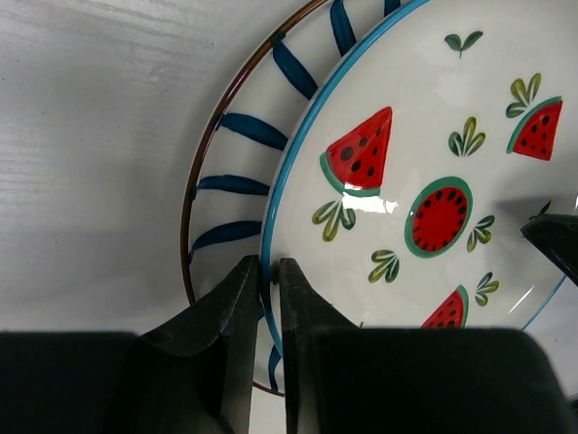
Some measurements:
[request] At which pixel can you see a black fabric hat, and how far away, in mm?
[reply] No black fabric hat in view, so I can't say.
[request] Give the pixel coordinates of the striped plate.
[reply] 235,157
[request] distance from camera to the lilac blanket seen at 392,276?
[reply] There isn't a lilac blanket in this view.
